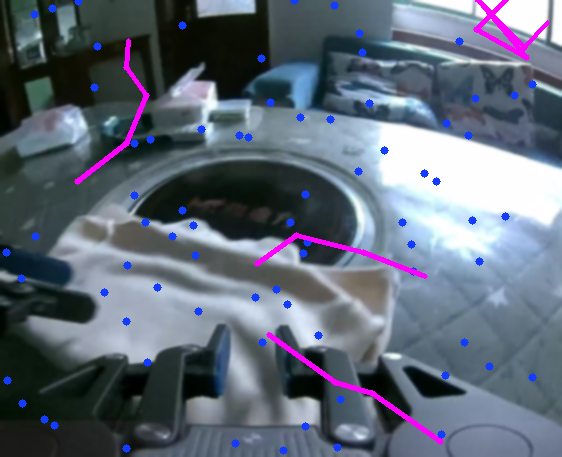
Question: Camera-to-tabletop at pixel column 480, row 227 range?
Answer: 12.4 in.

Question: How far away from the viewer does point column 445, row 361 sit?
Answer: 7.6 in.

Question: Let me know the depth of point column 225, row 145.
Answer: 18.6 in.

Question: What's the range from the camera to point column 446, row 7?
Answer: 80.7 in.

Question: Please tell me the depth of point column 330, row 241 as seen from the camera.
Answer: 11.9 in.

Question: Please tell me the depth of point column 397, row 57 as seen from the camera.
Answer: 67.6 in.

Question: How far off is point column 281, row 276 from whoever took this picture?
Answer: 9.1 in.

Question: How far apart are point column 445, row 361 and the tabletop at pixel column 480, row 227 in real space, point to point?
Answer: 7.2 in.

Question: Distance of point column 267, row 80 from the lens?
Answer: 54.4 in.

